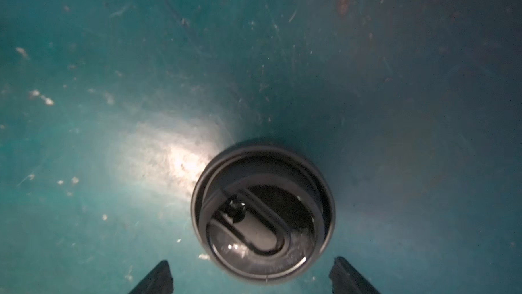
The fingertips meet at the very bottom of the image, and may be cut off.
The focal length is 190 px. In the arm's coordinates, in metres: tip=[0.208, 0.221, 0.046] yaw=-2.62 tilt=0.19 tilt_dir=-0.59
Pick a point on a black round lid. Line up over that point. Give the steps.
Black round lid: pixel (262, 205)
Where the gripper would land: (249, 248)
Offset right in the image ≈ 0.007 m
Offset up in the image ≈ 0.027 m
Image right, in the arm's axes = (cos(yaw), sin(yaw)) = (cos(-2.62), sin(-2.62)) = (-0.867, -0.498)
Image up, in the arm's axes = (-sin(yaw), cos(yaw)) = (0.498, -0.867)
Move = offset right × image right + offset up × image up = 0.007 × (-0.867, -0.498) + 0.027 × (0.498, -0.867) = (0.007, -0.027) m
New position = tip + move = (0.208, 0.221) + (0.007, -0.027) = (0.215, 0.194) m
Distance to move = √(0.007² + (-0.027)²) = 0.028 m
Already lined up (within 0.02 m)? 0.028 ≥ 0.02, so no
